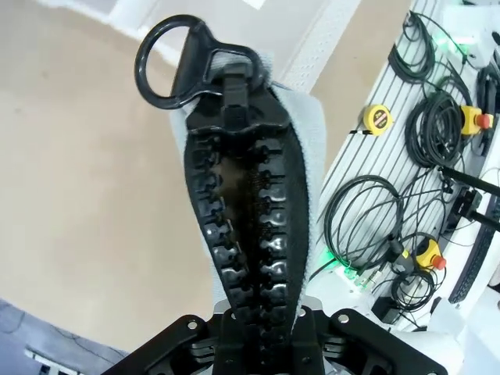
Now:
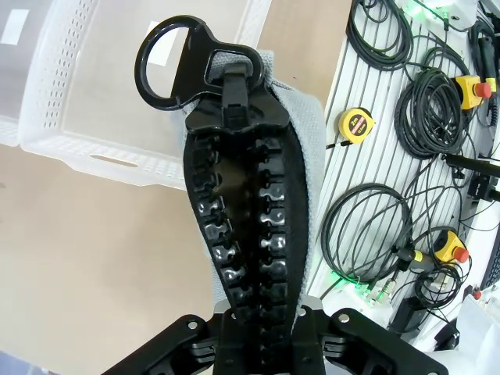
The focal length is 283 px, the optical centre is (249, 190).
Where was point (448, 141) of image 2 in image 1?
[445, 157]
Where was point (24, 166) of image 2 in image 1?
[82, 59]
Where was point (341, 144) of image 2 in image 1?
[363, 132]
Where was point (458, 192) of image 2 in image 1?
[444, 207]
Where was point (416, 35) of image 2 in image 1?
[437, 61]
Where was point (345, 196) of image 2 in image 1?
[353, 181]
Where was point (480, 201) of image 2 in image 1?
[462, 218]
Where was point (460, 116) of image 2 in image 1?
[459, 139]
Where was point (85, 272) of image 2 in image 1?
[112, 188]
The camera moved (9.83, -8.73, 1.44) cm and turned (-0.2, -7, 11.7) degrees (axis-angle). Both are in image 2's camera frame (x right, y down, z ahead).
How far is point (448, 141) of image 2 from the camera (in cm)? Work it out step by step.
Same point in image 1: (445, 157)
Lens distortion: too large to triangulate
Depth ≈ 54.0 cm
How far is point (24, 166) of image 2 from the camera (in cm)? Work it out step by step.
Same point in image 1: (82, 59)
Lens distortion: too large to triangulate
Depth ≈ 28.5 cm
